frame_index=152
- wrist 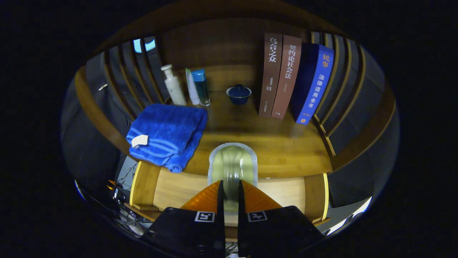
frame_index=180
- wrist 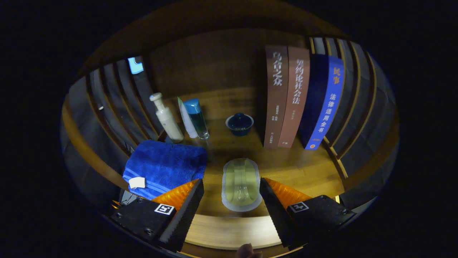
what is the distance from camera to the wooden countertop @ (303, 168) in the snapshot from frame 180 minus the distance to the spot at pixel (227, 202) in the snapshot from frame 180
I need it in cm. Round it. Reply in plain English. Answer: How much farther the wooden countertop @ (303, 168) in the snapshot from frame 180 is than the spot at pixel (227, 202) in the snapshot from frame 180 from the camera: 5 centimeters.
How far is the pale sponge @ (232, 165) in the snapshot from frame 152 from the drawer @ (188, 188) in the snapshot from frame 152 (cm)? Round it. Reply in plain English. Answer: As the crow flies, the pale sponge @ (232, 165) in the snapshot from frame 152 to the drawer @ (188, 188) in the snapshot from frame 152 is 24 centimeters.
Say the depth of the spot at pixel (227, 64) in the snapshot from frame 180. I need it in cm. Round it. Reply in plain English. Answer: The camera sees the spot at pixel (227, 64) in the snapshot from frame 180 at a depth of 27 centimeters.
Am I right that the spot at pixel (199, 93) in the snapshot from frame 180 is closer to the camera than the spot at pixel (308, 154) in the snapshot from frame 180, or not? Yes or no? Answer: No
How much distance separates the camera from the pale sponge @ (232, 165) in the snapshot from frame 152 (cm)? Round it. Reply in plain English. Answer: Looking through the camera, the pale sponge @ (232, 165) in the snapshot from frame 152 is about 14 centimeters away.
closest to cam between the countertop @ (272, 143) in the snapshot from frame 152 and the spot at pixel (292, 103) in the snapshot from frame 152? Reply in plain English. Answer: Of the countertop @ (272, 143) in the snapshot from frame 152 and the spot at pixel (292, 103) in the snapshot from frame 152, the shallower in depth is the countertop @ (272, 143) in the snapshot from frame 152.
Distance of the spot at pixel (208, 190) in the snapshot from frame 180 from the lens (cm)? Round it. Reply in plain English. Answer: Measured from the camera, the spot at pixel (208, 190) in the snapshot from frame 180 is 21 centimeters away.
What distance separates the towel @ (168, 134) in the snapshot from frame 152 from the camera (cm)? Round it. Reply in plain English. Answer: The towel @ (168, 134) in the snapshot from frame 152 is at a depth of 22 centimeters.
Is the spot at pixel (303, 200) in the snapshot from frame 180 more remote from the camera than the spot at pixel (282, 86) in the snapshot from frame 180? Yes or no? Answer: No
